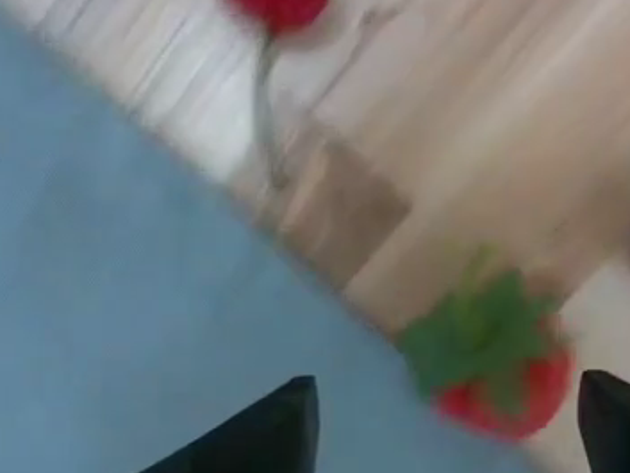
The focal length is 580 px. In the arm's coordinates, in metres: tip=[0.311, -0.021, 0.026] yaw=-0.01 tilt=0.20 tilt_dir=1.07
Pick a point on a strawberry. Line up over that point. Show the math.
Strawberry: pixel (491, 368)
Where the gripper would land: (423, 354)
Gap right in the image: about 0.015 m
Gap up in the image: about -0.002 m
Image right, in the arm's axes = (cos(yaw), sin(yaw)) = (cos(-0.01), sin(-0.01)) = (1.000, -0.010)
Image up, in the arm's axes = (-sin(yaw), cos(yaw)) = (0.010, 1.000)
Move = gap right * image right + gap up * image up = 0.015 * (1.000, -0.010) + (-0.002) * (0.010, 1.000) = (0.015, -0.002) m
Goal = tip + move = (0.311, -0.021) + (0.015, -0.002) = (0.326, -0.023) m
Length of the move = sqrt(0.015^2 + (-0.002)^2) = 0.015 m
Lined up before the move (within 0.02 m)? 0.015 < 0.02, so yes
